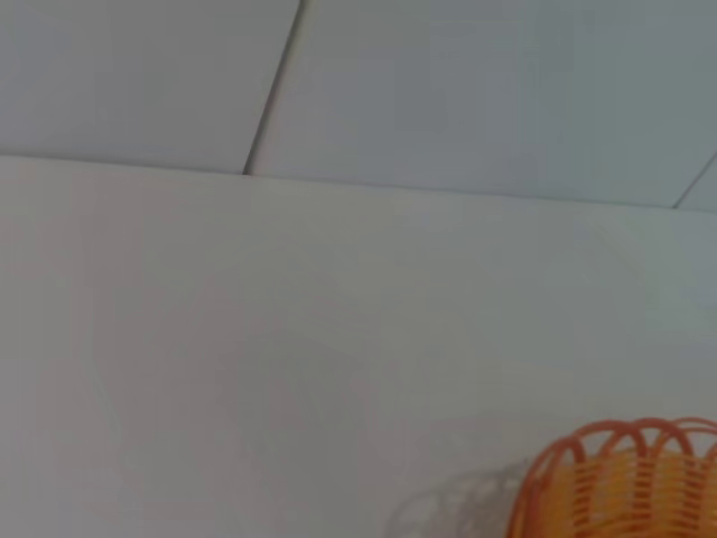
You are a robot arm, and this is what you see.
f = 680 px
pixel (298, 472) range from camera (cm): 23.6
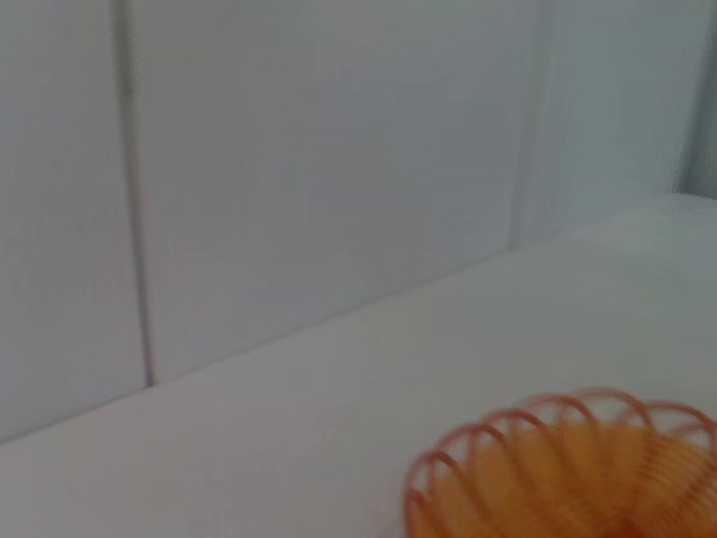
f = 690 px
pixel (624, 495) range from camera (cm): 32.9
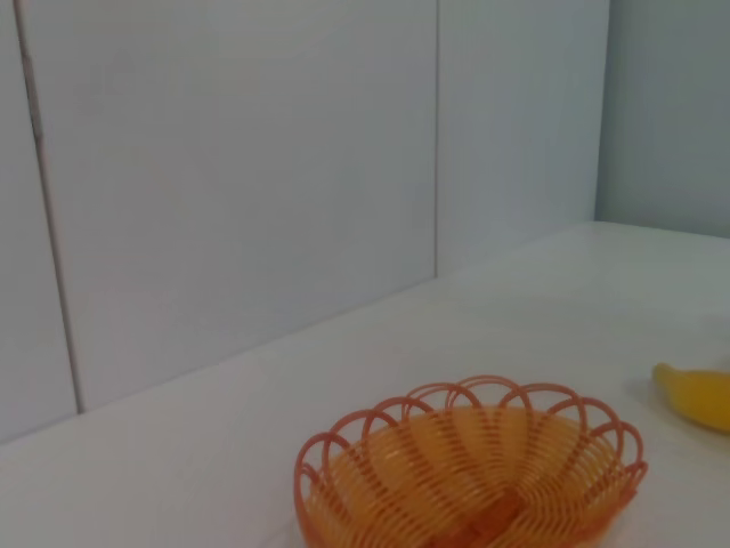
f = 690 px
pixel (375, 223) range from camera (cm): 63.1
